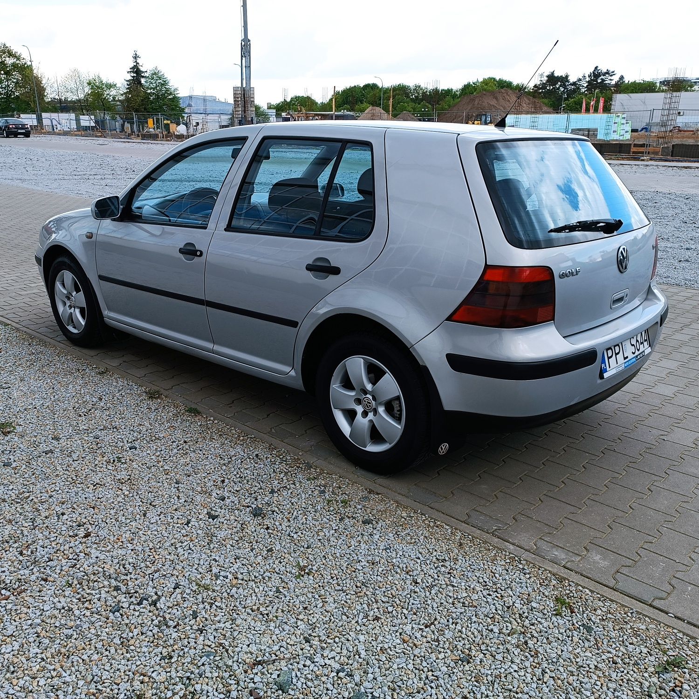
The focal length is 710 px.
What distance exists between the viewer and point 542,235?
10.4 ft

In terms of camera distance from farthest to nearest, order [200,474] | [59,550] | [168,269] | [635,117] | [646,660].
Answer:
[635,117] > [168,269] > [200,474] > [59,550] > [646,660]

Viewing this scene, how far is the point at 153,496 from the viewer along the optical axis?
3.50 m

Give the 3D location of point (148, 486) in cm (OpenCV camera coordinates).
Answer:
(-102, 69, 359)

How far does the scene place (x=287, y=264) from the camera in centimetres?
381

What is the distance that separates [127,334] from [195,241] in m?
1.98

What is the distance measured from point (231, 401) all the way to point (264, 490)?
4.07ft

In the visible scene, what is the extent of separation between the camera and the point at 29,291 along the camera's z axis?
765 centimetres

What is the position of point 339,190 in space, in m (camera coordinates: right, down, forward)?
(-0.05, -0.83, 3.70)

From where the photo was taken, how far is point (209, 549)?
3078 millimetres

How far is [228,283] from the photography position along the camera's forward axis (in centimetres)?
414

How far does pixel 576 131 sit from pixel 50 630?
44601 mm

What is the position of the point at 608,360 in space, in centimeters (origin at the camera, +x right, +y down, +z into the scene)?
(127, 6, 347)

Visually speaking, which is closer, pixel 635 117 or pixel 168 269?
pixel 168 269

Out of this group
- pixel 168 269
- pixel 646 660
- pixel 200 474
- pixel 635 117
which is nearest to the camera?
pixel 646 660

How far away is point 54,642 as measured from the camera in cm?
251

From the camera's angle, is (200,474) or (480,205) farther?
(200,474)

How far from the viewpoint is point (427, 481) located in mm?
3725

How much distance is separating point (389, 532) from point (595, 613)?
94cm

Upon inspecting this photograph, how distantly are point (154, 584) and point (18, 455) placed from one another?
4.98ft

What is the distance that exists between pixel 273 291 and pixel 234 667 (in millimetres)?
2036

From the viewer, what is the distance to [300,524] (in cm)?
329

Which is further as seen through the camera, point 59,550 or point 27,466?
point 27,466
